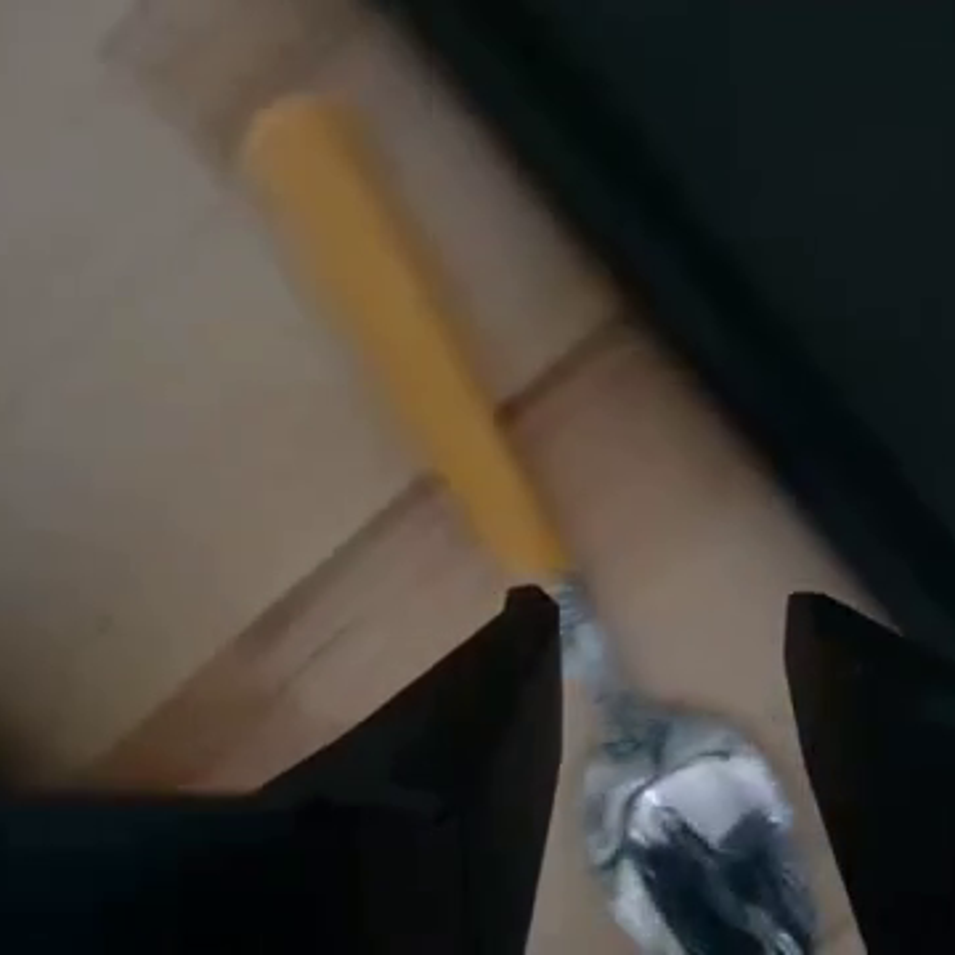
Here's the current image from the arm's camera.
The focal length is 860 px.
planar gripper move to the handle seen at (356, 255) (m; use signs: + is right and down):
(-0.057, -0.041)
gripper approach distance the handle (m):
0.068
